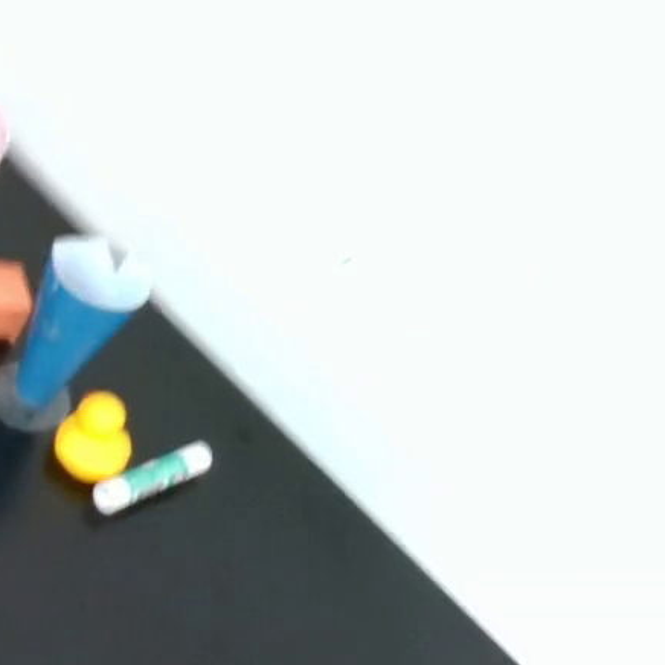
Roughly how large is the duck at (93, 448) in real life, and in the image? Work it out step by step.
True span ≈ 5.6 cm
Endpoints: (84, 397), (99, 480)
Apparent span = √((99 − 84)² + (480 − 397)²) = 84 px
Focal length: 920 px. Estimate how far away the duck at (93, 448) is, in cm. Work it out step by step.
Distance = focal length × true span / apparent span = 920 × 5.6 / 84 = 61.3 cm
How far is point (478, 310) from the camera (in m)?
0.704
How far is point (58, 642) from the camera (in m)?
0.566
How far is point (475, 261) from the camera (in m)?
0.688
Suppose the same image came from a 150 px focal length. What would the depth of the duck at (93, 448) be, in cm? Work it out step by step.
Distance = focal length × true span / apparent span = 150 × 5.6 / 84 = 10.0 cm
